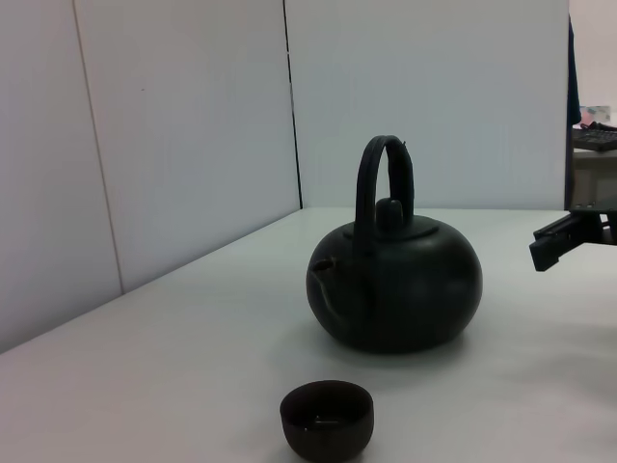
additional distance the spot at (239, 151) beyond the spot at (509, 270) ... 9.0 in
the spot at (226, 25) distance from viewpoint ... 30.6 in
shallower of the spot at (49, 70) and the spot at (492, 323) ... the spot at (492, 323)
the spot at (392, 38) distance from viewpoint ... 33.4 in
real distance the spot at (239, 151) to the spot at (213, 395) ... 18.7 in
